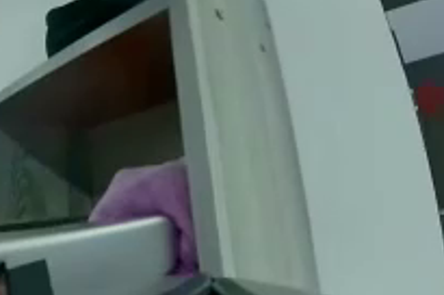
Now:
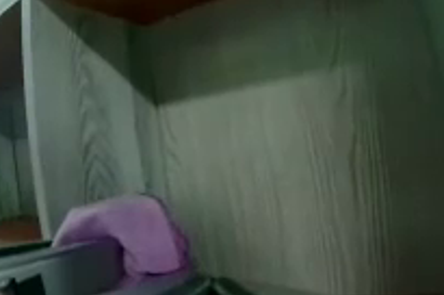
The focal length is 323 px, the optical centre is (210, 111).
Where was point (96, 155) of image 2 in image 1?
hidden
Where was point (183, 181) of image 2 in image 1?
hidden
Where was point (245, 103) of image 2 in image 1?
hidden
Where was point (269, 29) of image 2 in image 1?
[169, 144]
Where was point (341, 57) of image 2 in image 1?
hidden
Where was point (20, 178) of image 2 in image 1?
out of view
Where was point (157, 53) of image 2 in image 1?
[93, 153]
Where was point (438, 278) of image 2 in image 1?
out of view
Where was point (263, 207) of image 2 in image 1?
hidden
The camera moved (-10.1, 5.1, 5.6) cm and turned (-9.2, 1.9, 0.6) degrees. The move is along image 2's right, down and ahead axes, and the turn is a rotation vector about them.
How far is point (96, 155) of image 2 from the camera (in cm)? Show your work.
In image 1: hidden, so can't triangulate
Depth ≈ 24.9 cm
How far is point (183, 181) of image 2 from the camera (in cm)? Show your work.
In image 1: hidden, so can't triangulate
Depth ≈ 30.9 cm
